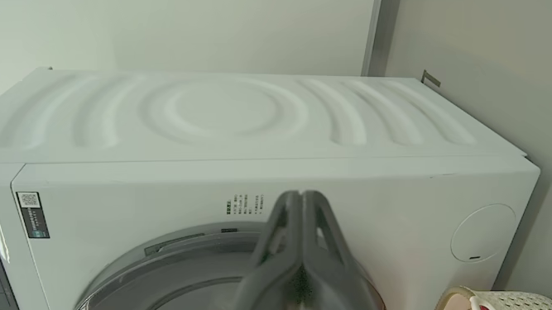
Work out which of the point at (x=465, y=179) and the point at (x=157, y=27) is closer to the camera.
The point at (x=465, y=179).
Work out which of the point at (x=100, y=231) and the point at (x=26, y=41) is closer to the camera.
The point at (x=100, y=231).
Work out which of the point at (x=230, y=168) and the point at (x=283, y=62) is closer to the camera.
The point at (x=230, y=168).
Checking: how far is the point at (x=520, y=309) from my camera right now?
48.3cm.
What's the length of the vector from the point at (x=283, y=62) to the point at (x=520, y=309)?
71.6cm.
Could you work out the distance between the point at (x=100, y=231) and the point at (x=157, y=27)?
58.8cm.
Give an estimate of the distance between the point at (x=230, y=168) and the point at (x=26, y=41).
69.4cm.
